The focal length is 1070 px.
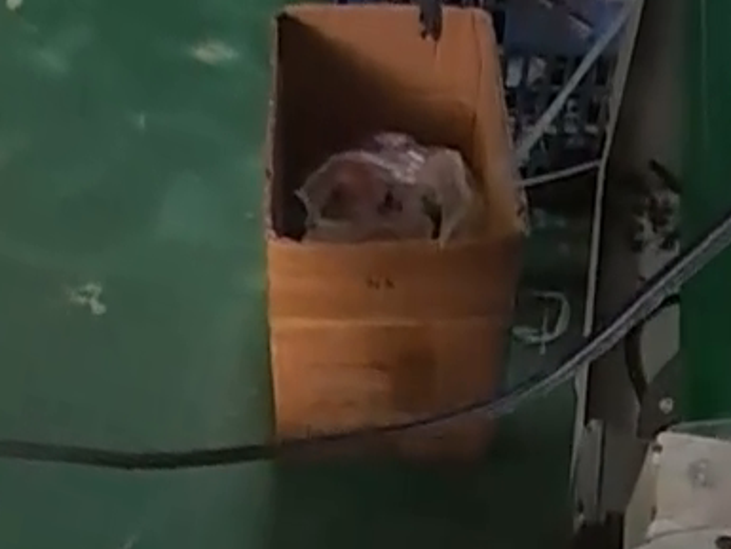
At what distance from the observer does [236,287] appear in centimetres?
152.2

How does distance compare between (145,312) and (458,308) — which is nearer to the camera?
(458,308)

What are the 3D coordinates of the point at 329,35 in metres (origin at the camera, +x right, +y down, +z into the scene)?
(-0.044, -0.292, 1.317)

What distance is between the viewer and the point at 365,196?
1307 millimetres

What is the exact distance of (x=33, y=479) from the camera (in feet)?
3.95

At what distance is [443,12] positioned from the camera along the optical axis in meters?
1.39

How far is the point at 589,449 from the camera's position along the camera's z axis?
70.8cm

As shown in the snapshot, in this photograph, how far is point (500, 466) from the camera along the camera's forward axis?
1.33 metres

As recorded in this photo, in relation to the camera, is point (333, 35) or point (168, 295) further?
point (168, 295)

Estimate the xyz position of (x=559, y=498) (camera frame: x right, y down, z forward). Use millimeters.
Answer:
(221, 255, 1216)

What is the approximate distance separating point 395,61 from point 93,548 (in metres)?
0.66

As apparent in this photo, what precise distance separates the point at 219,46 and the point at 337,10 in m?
0.77

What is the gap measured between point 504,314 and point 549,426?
0.27 meters

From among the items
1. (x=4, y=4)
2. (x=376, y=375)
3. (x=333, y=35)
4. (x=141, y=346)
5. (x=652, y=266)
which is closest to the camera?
(x=652, y=266)

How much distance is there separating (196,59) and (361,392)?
1.08 m

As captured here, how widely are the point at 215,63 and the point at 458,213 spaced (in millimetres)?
885

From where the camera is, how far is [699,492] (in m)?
0.37

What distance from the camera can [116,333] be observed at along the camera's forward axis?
5.177ft

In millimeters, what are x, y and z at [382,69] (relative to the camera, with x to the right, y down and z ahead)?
(21, -249, 1311)

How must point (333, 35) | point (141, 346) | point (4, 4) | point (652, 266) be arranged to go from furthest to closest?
point (4, 4) → point (141, 346) → point (333, 35) → point (652, 266)

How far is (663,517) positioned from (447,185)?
0.90m

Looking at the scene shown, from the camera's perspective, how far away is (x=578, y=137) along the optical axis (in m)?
1.71
